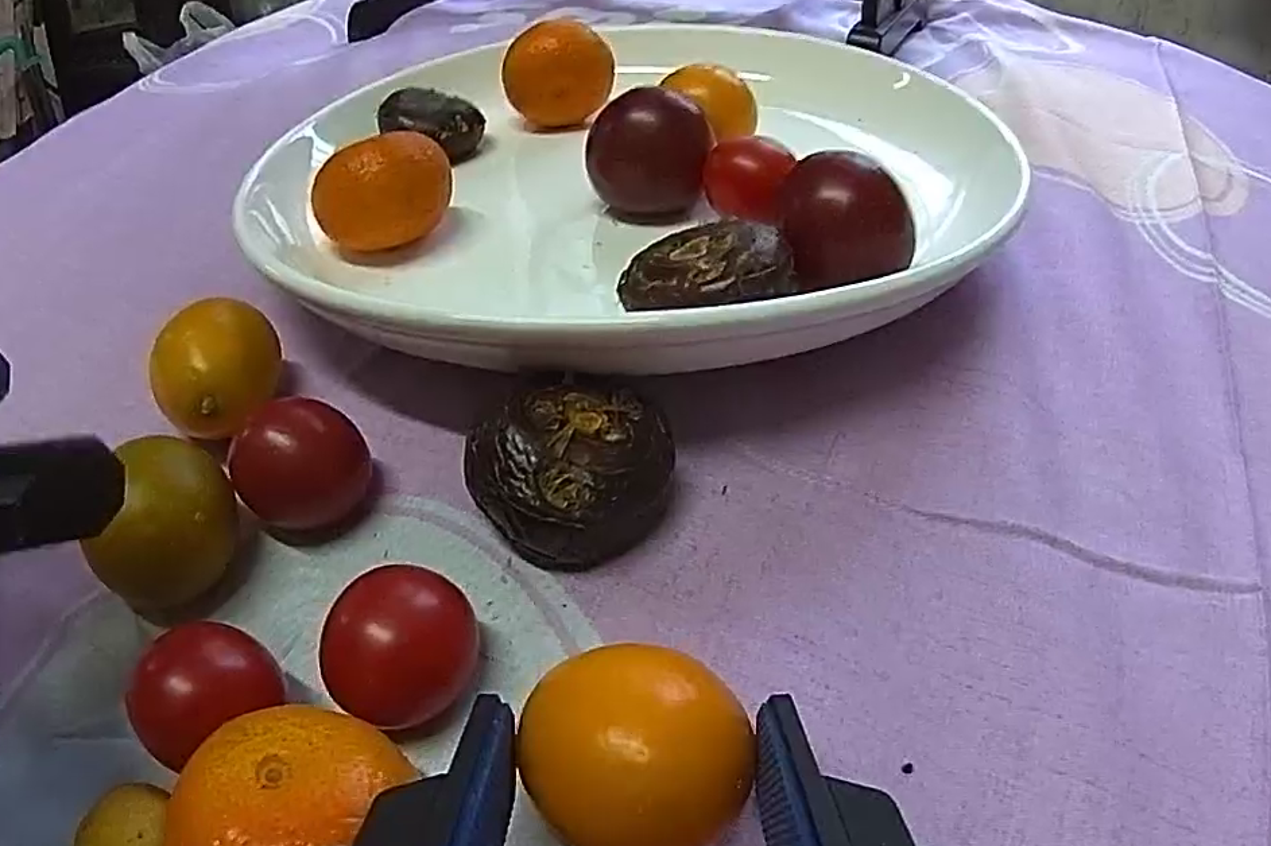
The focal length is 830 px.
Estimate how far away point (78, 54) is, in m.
1.293
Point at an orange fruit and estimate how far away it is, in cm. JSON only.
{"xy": [283, 786], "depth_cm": 10.6}
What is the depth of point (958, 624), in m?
0.157
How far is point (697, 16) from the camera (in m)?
0.427
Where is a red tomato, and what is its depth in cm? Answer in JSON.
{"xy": [396, 647], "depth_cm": 13.5}
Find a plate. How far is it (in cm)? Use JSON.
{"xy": [515, 282], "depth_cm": 23.0}
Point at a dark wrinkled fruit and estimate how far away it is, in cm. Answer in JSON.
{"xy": [568, 470], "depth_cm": 16.1}
